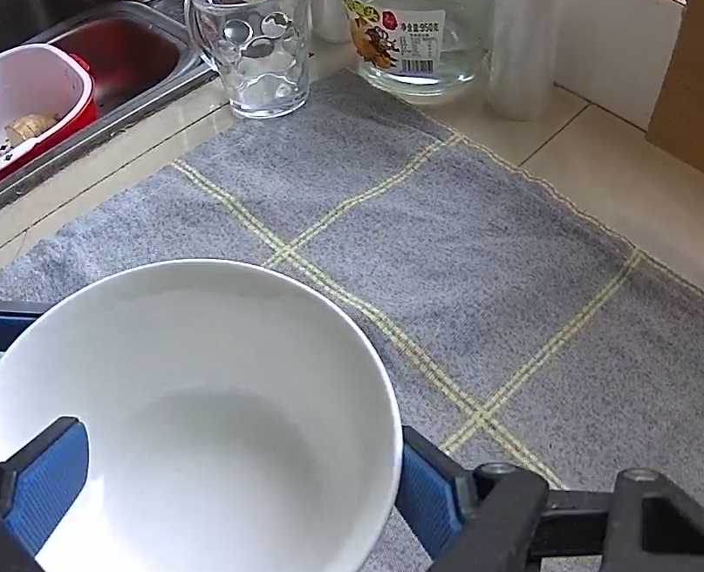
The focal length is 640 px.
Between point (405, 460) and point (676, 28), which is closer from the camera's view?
point (405, 460)

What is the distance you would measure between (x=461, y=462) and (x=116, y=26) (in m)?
0.553

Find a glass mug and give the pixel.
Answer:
(257, 44)

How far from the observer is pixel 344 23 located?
1.661 ft

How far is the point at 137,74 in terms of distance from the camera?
589mm

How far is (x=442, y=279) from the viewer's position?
1.164ft

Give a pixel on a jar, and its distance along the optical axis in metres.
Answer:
(420, 35), 0.417 metres

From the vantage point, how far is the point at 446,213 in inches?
15.43

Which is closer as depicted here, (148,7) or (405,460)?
(405,460)

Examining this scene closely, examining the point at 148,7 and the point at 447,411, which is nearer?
the point at 447,411

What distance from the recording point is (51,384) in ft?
0.470

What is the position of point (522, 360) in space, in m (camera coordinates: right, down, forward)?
(0.088, 0.037, 0.323)

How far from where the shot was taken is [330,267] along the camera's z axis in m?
0.364

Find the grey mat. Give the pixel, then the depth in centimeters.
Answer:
(519, 296), 34.4 centimeters

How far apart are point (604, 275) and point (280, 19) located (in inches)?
10.06

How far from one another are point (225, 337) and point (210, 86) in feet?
1.248

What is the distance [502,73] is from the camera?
434 millimetres

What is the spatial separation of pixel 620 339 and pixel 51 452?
300 millimetres

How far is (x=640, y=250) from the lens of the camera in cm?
36.6

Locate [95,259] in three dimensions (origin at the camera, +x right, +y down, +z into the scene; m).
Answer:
(-0.154, -0.016, 0.370)
